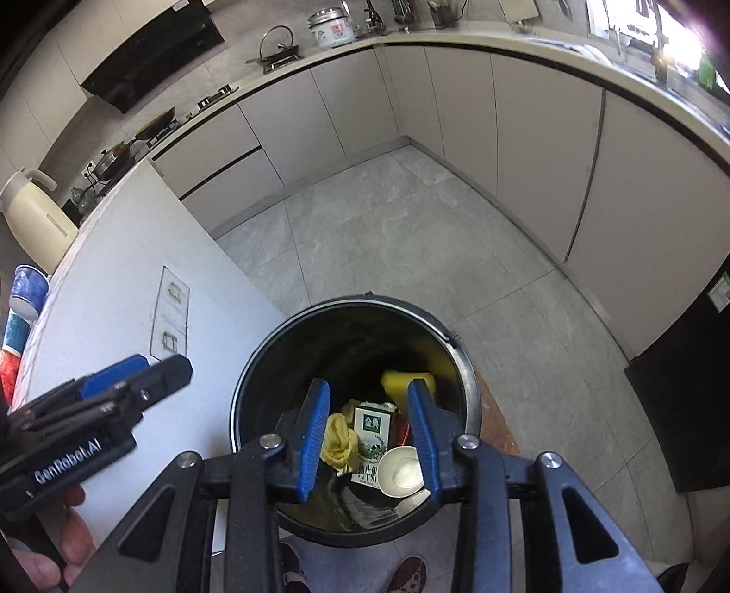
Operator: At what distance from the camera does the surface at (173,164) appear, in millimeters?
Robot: Roughly 1248 mm from the viewpoint.
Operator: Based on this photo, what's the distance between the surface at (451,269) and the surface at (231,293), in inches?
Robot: roughly 32.1 in
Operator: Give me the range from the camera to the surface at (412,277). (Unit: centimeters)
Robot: 112.6 cm or so.
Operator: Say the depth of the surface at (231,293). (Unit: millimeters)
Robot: 633 mm, roughly.
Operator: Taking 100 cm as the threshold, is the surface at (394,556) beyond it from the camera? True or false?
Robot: False
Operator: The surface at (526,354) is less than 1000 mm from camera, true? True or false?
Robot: True
